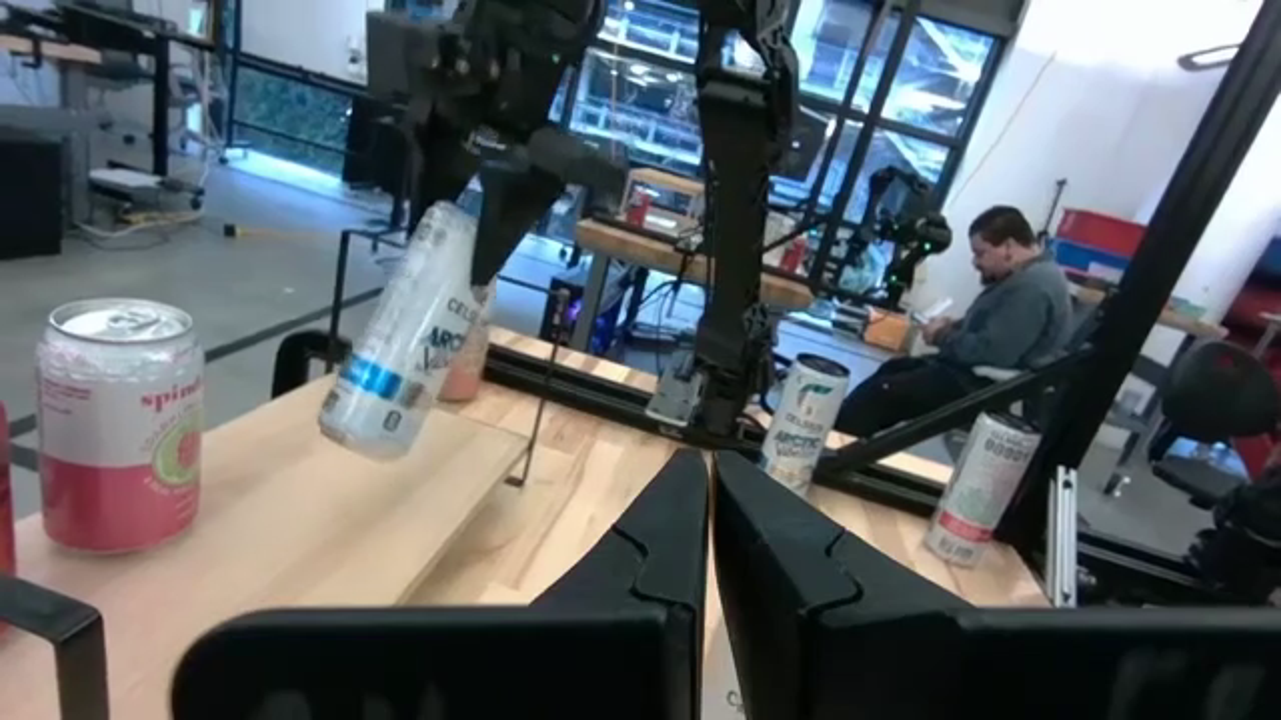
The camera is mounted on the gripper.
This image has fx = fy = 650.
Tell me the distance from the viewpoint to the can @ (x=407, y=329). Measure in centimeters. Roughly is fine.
38 centimeters
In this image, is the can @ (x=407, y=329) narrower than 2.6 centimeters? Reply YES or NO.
NO
